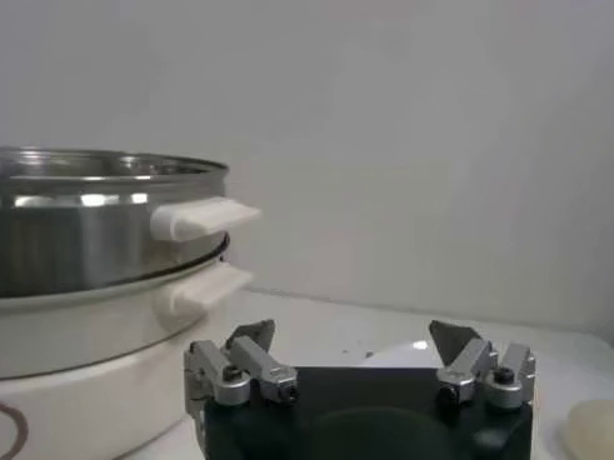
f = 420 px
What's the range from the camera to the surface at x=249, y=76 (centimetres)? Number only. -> 62.8
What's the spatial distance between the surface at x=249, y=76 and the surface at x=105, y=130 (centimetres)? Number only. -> 25.8
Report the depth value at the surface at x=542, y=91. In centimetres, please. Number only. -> 53.6
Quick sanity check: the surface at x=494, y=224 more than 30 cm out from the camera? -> Yes
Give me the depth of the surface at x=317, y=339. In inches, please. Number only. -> 21.9
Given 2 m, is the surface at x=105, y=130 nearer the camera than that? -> Yes
